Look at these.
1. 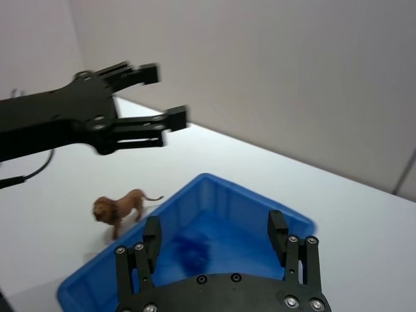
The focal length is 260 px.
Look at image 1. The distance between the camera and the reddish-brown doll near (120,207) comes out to 366 mm.
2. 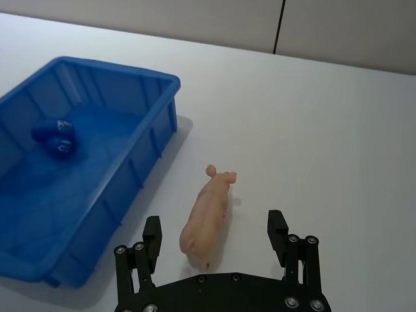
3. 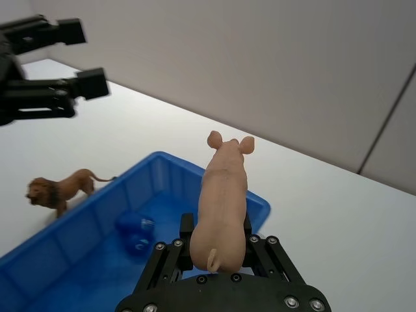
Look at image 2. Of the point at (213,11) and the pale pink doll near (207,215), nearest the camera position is the pale pink doll near (207,215).
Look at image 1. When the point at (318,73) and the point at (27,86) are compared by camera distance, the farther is the point at (27,86).
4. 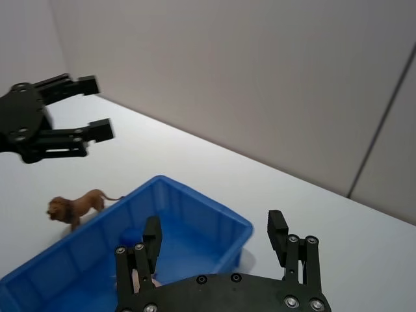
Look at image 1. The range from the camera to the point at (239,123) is 625 mm.
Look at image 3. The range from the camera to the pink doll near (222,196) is 148 mm.
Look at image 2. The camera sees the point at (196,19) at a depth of 490 mm.
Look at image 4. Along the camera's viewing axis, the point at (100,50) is 781 mm out.
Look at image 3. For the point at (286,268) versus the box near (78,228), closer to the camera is the point at (286,268).
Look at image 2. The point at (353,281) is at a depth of 223 mm.
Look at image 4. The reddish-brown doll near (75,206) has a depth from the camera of 385 mm.
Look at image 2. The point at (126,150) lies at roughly 230 mm from the camera.
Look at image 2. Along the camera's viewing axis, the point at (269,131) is 346 mm out.
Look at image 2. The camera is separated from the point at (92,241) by 218 mm.
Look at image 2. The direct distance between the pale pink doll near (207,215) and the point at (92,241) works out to 101 mm.
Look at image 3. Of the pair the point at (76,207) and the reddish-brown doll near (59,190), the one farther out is the reddish-brown doll near (59,190).
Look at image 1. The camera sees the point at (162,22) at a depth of 631 mm.
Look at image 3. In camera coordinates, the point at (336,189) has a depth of 426 mm.
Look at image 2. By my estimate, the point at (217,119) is 365 mm from the camera.
